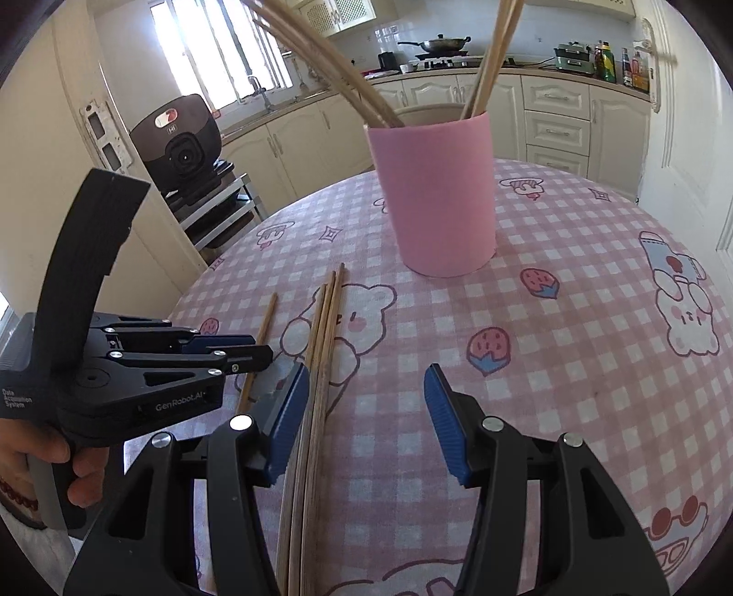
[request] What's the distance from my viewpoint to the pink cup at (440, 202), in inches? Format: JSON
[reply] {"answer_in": 6}
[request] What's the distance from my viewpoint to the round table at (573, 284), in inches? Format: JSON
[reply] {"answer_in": 6}
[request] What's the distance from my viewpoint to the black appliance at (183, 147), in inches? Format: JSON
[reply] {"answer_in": 24}
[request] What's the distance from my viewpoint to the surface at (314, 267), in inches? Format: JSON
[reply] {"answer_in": 10}
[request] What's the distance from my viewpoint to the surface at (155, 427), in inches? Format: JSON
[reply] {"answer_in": 3}
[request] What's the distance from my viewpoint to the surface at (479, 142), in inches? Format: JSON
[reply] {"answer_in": 5}
